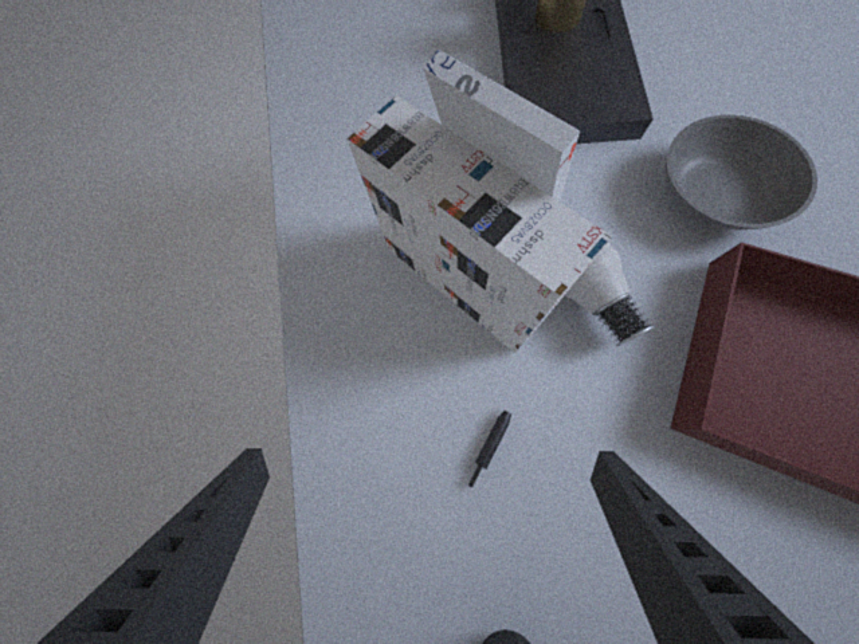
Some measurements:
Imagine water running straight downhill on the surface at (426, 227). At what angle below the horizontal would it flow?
90 deg
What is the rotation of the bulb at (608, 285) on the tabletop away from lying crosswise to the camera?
63 deg
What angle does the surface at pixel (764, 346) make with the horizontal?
0 deg
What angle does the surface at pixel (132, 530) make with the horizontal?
0 deg
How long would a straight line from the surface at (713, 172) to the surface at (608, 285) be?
6 inches
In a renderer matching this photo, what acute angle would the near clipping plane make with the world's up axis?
72 deg
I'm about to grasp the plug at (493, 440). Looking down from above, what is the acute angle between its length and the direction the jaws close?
60 deg
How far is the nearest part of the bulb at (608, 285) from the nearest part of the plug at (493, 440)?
3 inches
